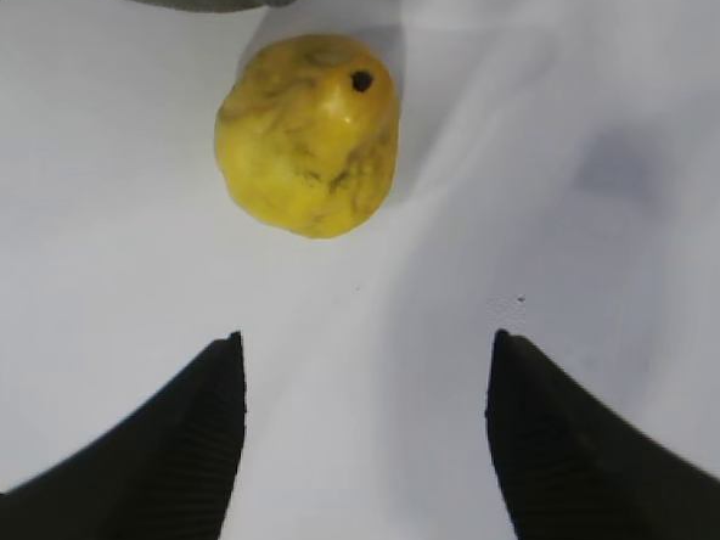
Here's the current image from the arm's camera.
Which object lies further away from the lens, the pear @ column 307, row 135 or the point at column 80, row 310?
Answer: point at column 80, row 310
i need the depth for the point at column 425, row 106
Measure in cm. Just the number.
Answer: 25.6
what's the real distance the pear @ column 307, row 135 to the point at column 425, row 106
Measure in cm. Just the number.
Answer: 9.3
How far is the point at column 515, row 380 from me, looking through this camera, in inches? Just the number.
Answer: 4.1
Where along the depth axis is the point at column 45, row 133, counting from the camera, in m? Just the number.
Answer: 0.239
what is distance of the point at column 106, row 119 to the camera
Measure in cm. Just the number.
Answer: 24.0
